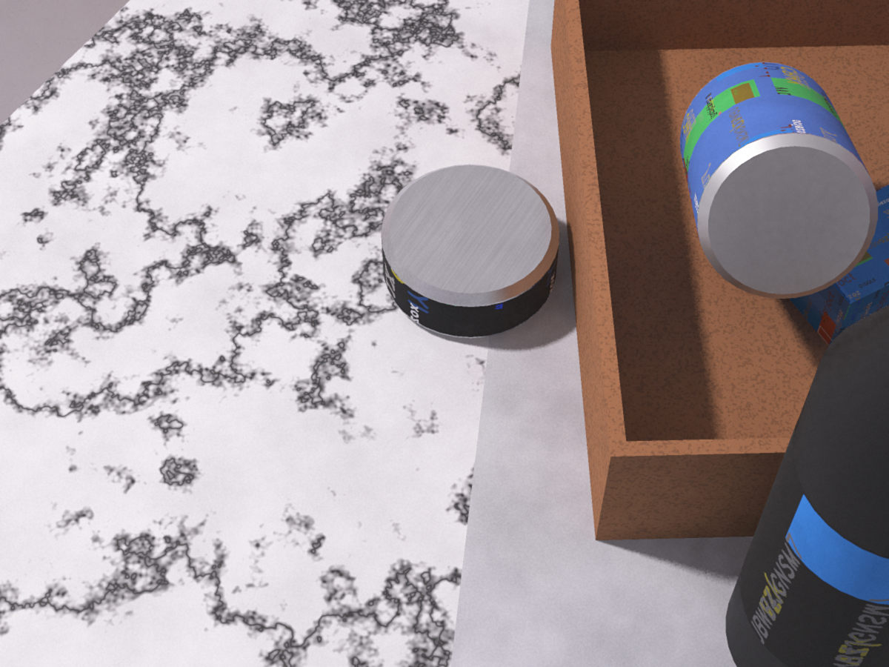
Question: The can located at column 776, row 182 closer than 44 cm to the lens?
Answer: no

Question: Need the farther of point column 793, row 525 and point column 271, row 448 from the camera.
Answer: point column 271, row 448

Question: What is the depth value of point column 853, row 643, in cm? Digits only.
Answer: 54.4

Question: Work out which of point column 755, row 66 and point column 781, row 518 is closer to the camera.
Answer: point column 781, row 518

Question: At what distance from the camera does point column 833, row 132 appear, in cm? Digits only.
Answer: 62.0

